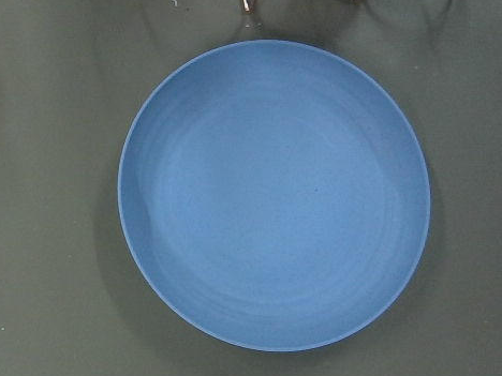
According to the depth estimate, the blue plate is 382 mm from the camera.
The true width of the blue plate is 229 mm.
